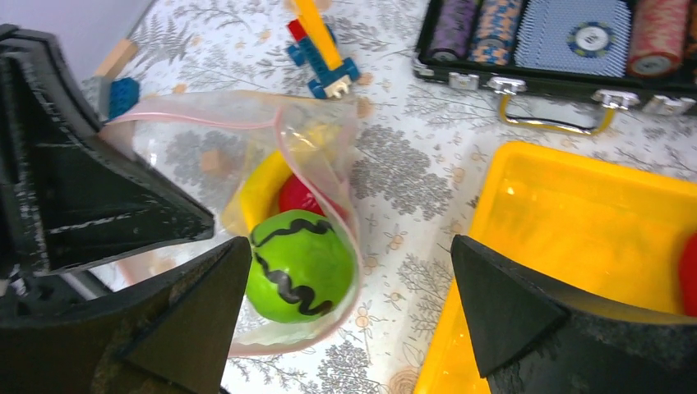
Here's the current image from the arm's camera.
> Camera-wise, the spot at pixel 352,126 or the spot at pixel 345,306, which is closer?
The spot at pixel 345,306
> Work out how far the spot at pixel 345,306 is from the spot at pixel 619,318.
Roughly 0.199 m
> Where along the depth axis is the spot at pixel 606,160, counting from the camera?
Roughly 0.343 m
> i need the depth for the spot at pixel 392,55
Roughly 0.434 m
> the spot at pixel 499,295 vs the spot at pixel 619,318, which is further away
The spot at pixel 499,295
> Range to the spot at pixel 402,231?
Roughly 0.375 m
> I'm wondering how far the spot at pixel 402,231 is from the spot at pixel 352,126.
Roughly 0.139 m
